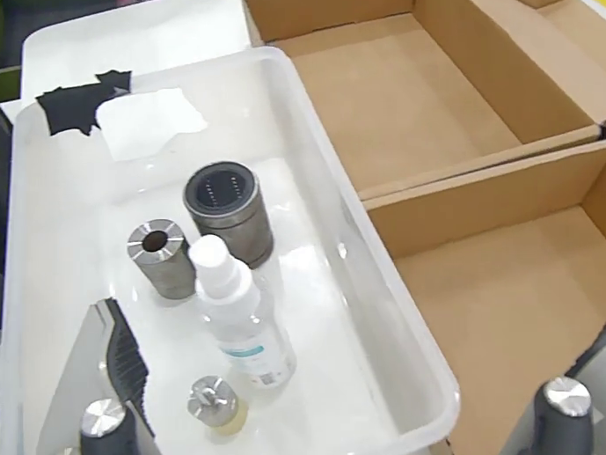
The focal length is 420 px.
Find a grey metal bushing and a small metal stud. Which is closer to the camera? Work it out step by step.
Grey metal bushing: pixel (159, 260), depth ~ 28.1 cm
Small metal stud: pixel (212, 400), depth ~ 23.8 cm
Comparison: 23.8 < 28.1
Closer to the camera: small metal stud
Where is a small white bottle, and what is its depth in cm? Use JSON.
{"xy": [241, 323], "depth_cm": 21.4}
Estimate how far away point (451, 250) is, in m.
0.340
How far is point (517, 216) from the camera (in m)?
0.345
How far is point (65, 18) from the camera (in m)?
0.871
